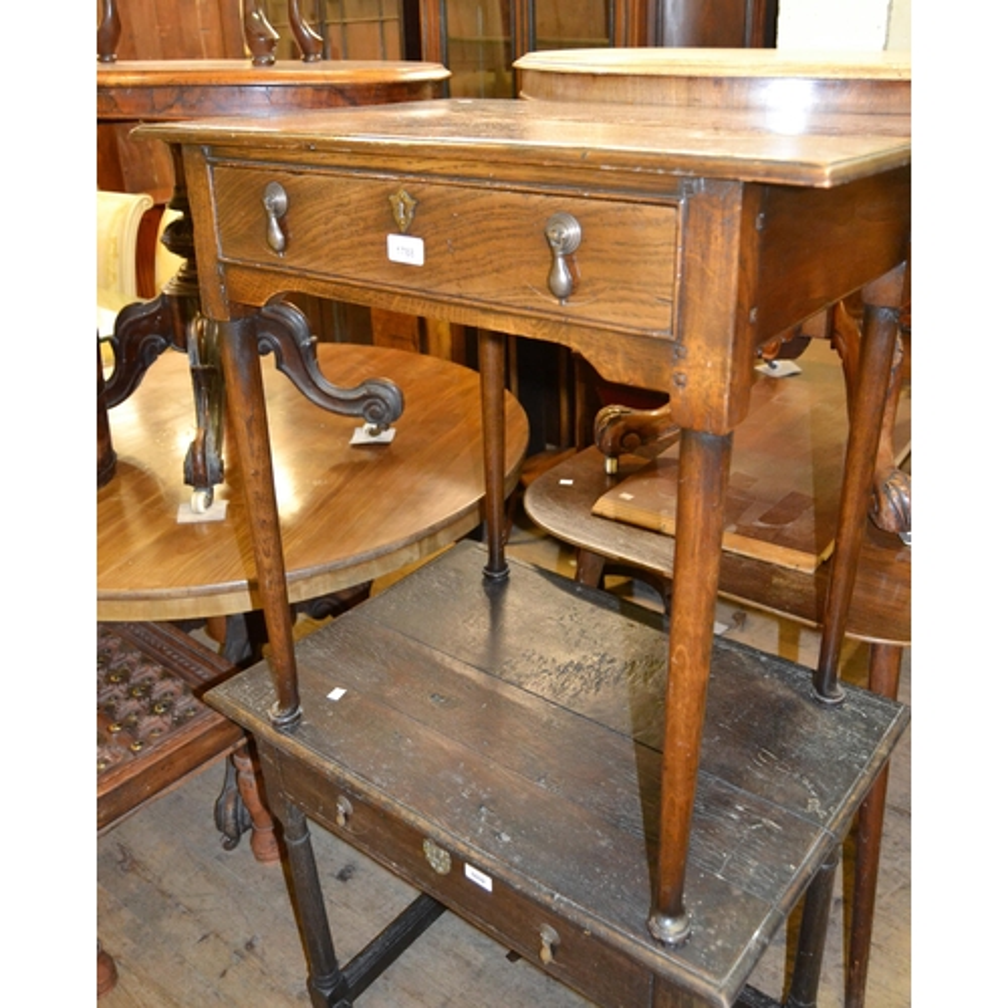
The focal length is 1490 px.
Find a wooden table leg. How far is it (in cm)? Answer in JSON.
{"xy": [688, 662], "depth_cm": 144.2}
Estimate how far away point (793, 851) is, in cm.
164.8
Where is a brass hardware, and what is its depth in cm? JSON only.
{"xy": [563, 248], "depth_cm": 136.7}
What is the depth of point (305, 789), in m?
1.939
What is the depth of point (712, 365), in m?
1.318
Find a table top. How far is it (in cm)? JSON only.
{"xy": [587, 138], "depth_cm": 137.4}
